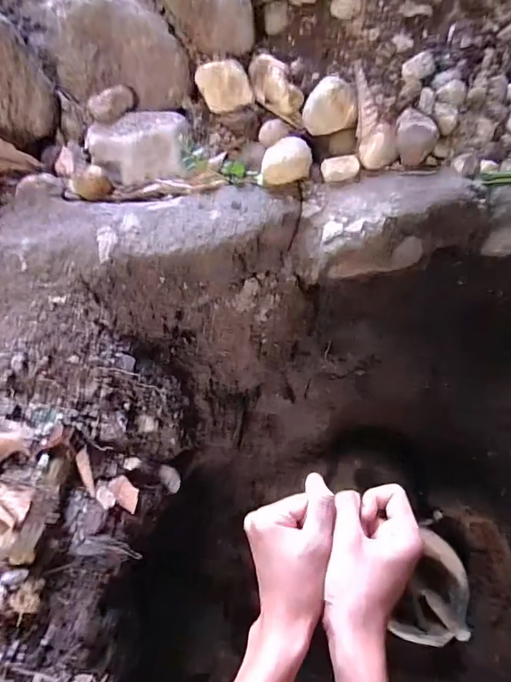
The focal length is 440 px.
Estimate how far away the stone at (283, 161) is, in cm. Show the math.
Endpoints: (261, 161), (312, 161)
Real size ≈ 7.5 cm
Apparent size = 312 - 261 = 51 px
Depth = focal length · real size / apparent size = 440 · 7.5 / 51 = 64.7 cm
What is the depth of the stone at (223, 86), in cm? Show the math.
Endpoints: (214, 60), (233, 112)
Real size ≈ 8.4 cm
Apparent size = √((233 - 214)² + (112 - 60)²) = 55 px
Depth = focal length · real size / apparent size = 440 · 8.4 / 55 = 67.2 cm
